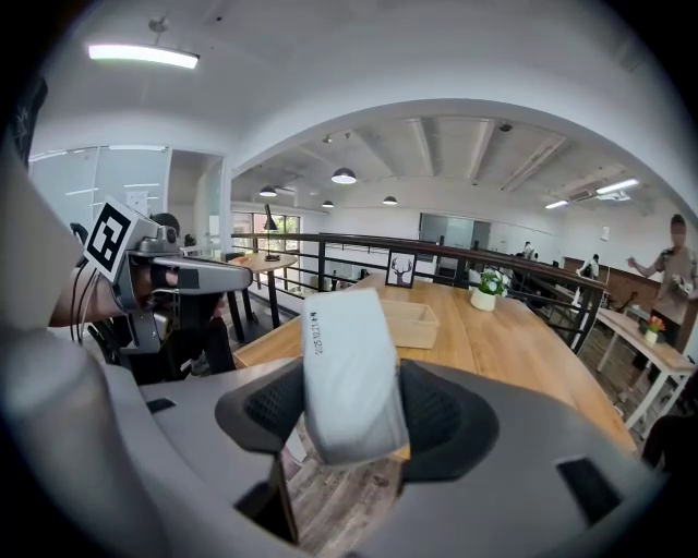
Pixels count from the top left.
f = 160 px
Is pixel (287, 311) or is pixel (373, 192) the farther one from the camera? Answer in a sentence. That would be pixel (373, 192).
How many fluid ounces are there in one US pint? 16 US fluid ounces.
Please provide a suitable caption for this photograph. A robotic gripper operates beside a wooden table in a bright indoor workspace.
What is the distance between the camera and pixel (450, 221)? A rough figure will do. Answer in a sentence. It's roughly 534 cm from the lens.
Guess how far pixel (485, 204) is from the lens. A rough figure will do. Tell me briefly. 439 cm from the camera.
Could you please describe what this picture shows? A wide-angle view shows a dark-fingered gripper holding a white package near a wooden table with a tray, a framed deer picture and a potted plant, with railings and people in the background.
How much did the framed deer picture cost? The price of the framed picture cannot be determined from the photograph.
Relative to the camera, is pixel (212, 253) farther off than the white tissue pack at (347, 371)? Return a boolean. True
